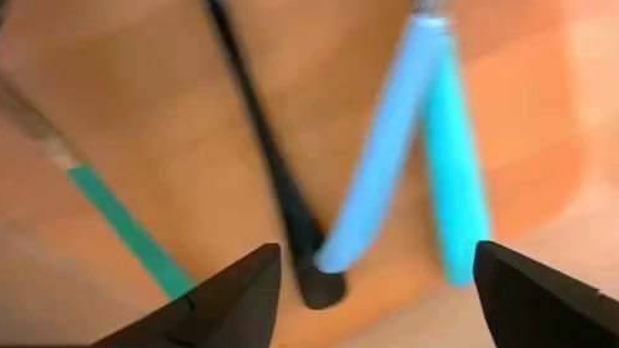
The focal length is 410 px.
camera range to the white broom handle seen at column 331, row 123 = Not found.
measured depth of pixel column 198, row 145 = 0.115 m.
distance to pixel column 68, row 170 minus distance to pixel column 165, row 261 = -0.024 m.
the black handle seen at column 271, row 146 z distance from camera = 0.119 m.
